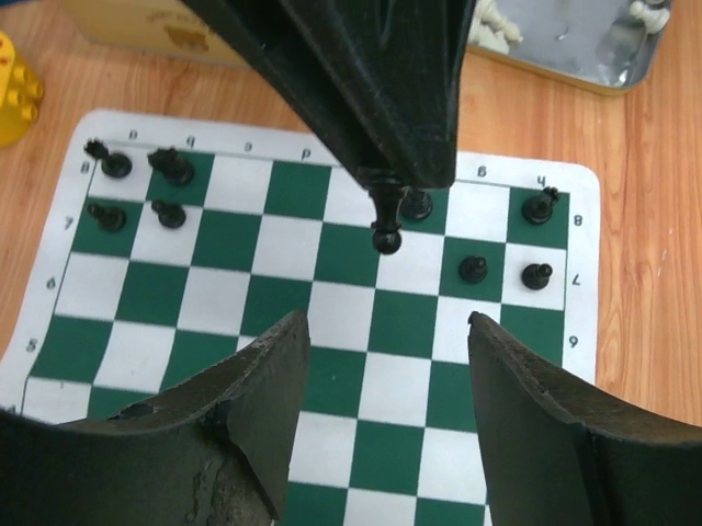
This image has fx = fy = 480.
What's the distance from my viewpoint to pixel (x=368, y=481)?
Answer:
about 25.4 centimeters
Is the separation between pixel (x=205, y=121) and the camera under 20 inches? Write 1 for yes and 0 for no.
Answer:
1
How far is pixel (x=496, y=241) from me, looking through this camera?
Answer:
about 28.0 centimeters
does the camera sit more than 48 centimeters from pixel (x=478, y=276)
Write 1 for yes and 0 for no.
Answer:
0
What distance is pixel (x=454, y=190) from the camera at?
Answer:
about 29.0 centimeters
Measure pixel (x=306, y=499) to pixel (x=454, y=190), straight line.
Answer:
about 19.6 centimeters
